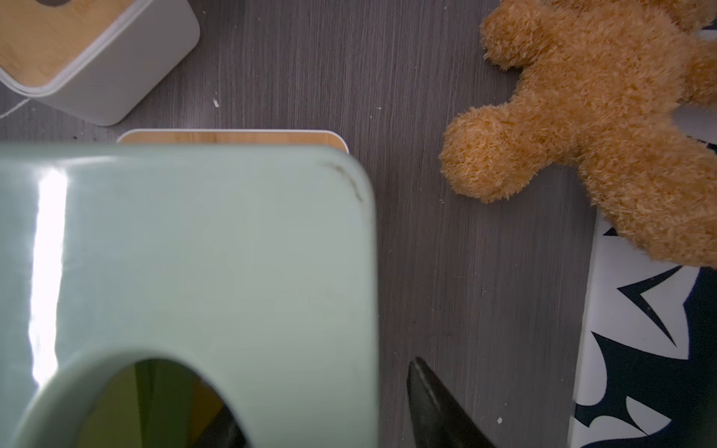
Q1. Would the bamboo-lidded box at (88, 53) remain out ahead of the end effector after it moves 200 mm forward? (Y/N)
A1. N

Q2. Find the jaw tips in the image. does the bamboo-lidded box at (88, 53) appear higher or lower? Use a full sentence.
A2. The bamboo-lidded box at (88, 53) is higher in the image.

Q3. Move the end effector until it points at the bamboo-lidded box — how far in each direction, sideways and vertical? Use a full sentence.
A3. Before approaching the bamboo-lidded box, the arm must first move 162 mm to the left and 108 mm up.

